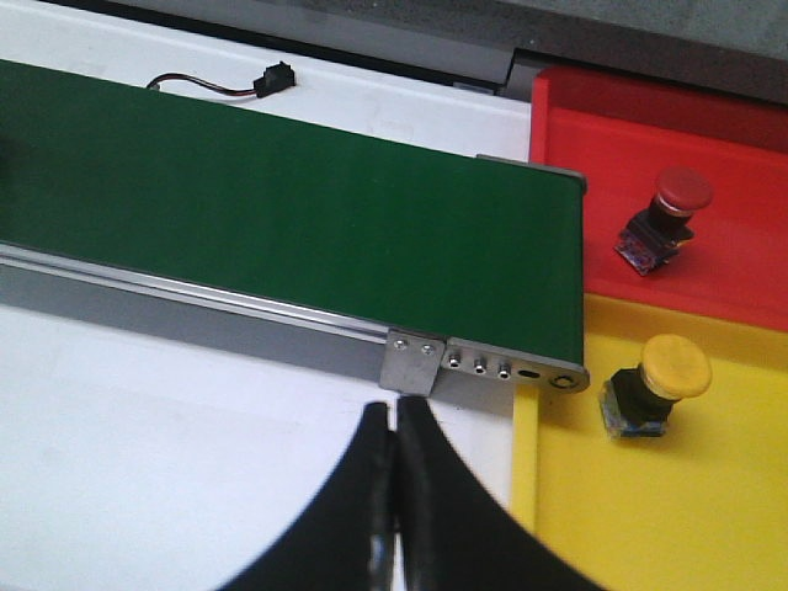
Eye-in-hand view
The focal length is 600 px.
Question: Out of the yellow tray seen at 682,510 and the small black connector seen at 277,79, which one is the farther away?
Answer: the small black connector

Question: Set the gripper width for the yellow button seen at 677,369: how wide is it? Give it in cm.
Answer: about 3.7 centimeters

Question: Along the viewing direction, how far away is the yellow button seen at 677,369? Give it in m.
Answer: about 0.329 meters

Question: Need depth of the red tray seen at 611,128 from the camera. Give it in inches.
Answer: about 22.2 inches

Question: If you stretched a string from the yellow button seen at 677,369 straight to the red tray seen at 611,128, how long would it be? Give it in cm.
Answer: about 30.4 centimeters

